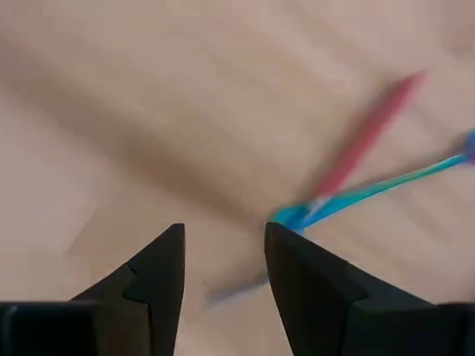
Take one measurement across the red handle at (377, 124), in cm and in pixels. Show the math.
Real size ~ 10.7 cm
Edge pixels: (319, 198), (419, 72)
Size in the image = sqrt((419 - 319)**2 + (198 - 72)**2) = 161 px
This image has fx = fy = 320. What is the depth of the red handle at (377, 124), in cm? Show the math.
Depth = focal length * real size / size in the image = 320 * 10.7 / 161 = 21.3 cm
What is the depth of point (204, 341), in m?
0.213
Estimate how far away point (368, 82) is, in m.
0.207
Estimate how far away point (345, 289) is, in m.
0.063
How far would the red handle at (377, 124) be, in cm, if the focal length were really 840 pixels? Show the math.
Depth = focal length * real size / size in the image = 840 * 10.7 / 161 = 55.8 cm
